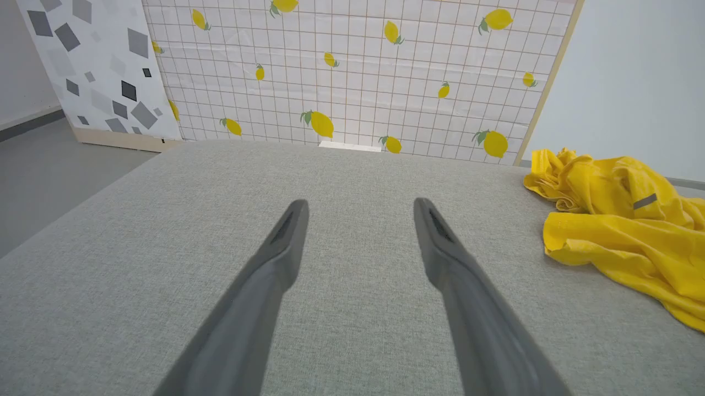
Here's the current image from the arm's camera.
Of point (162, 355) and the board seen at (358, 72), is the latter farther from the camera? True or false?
True.

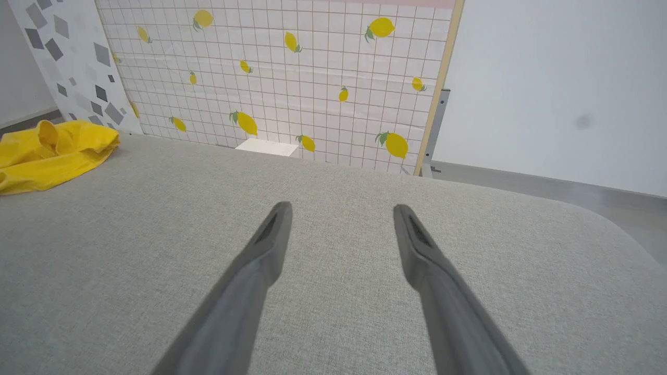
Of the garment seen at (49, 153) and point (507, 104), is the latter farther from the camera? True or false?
True.

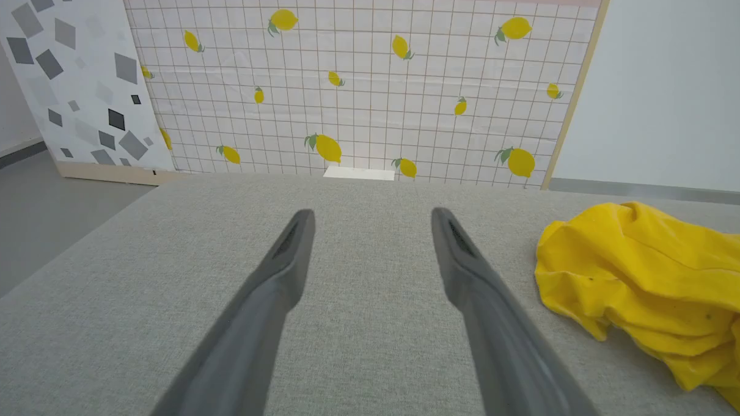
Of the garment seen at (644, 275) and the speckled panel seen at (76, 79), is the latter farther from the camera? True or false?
True.

